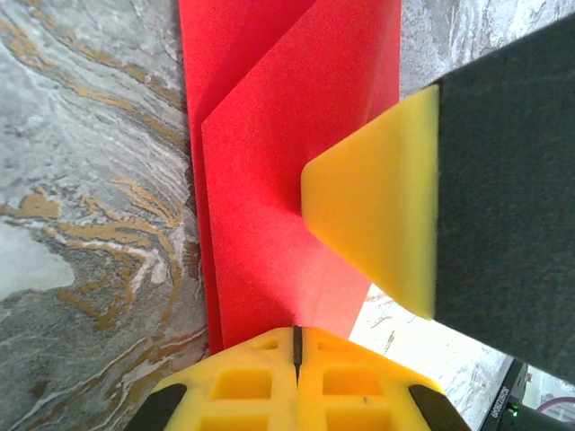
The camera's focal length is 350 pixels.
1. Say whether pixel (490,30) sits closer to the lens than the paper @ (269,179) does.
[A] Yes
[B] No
[B] No
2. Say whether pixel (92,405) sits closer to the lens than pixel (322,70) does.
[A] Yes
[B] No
[A] Yes
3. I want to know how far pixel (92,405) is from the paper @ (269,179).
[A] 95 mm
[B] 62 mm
[B] 62 mm
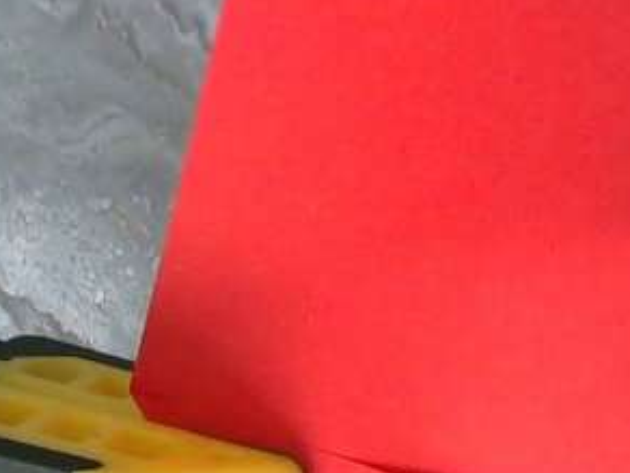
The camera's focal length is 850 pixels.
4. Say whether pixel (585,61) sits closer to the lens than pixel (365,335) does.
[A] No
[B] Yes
[B] Yes
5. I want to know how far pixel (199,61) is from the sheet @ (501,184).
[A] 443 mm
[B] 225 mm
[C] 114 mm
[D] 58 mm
[C] 114 mm
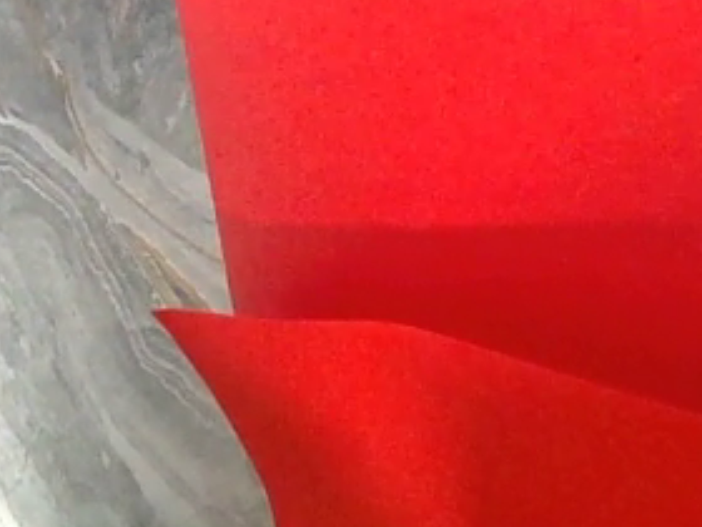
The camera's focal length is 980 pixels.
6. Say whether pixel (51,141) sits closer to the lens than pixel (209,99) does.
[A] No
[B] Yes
[A] No
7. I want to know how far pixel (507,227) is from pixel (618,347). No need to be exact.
14 mm
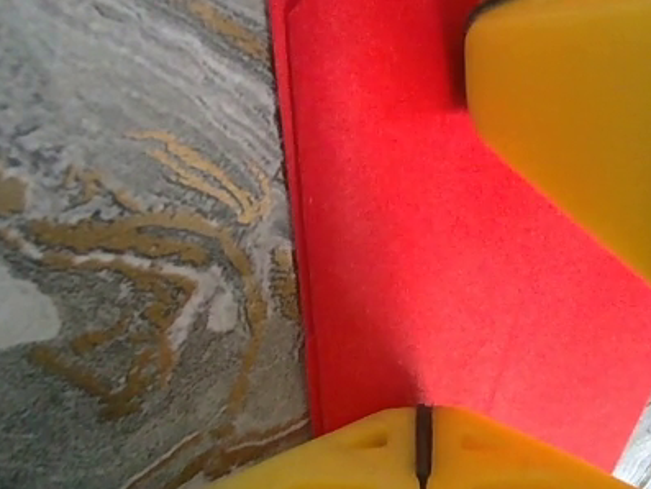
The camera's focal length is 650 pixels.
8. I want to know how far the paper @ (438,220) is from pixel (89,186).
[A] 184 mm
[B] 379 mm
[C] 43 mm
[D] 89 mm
[C] 43 mm
